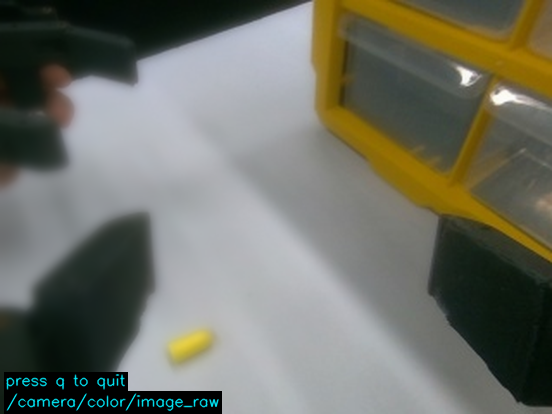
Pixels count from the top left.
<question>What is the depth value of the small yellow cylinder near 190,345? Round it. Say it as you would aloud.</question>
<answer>twenty-one centimetres</answer>
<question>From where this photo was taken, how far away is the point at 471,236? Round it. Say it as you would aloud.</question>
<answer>eight centimetres</answer>
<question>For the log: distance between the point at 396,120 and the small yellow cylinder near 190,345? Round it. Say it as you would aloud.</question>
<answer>twenty-one centimetres</answer>
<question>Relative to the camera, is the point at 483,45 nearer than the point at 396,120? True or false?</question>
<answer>true</answer>
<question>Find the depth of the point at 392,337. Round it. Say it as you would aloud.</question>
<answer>twenty-two centimetres</answer>
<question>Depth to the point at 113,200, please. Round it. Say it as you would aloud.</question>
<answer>twenty-nine centimetres</answer>
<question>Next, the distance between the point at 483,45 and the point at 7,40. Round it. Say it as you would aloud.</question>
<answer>twenty-five centimetres</answer>
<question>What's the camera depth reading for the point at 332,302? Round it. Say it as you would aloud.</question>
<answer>twenty-three centimetres</answer>
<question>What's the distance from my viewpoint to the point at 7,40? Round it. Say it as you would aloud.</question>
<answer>nineteen centimetres</answer>
